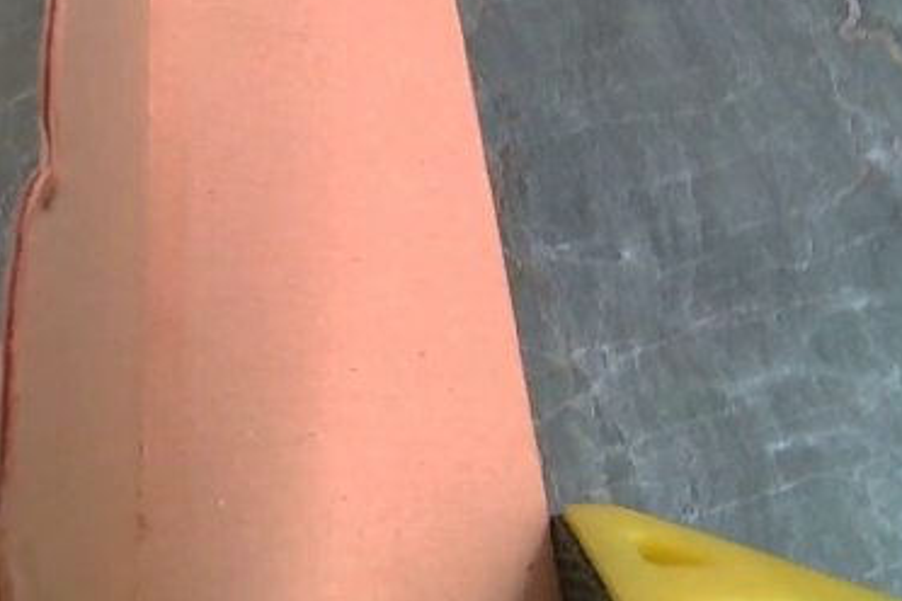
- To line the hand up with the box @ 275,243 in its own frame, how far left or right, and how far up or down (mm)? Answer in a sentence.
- It's 7 mm to the left and 27 mm up in the gripper's frame.
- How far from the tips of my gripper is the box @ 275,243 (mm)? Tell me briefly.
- My estimate: 31 mm.
